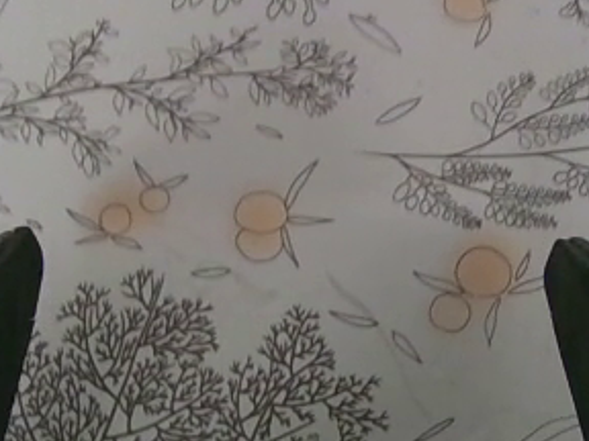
[request] From where this photo was taken, how far away is the spot at pixel x=136, y=393? Round it. Reply in plain English.
[reply] The spot at pixel x=136, y=393 lies at roughly 16 centimetres from the camera.
[request] Please compute the straight-line distance between the spot at pixel x=561, y=21 and the spot at pixel x=305, y=380. Round it. Reply in plain English.
[reply] The straight-line distance between the spot at pixel x=561, y=21 and the spot at pixel x=305, y=380 is 10 centimetres.
[request] Find the distance between the spot at pixel x=136, y=393 and the spot at pixel x=125, y=129. Round it. Reply in plain English.
[reply] The actual distance between the spot at pixel x=136, y=393 and the spot at pixel x=125, y=129 is close to 5 centimetres.
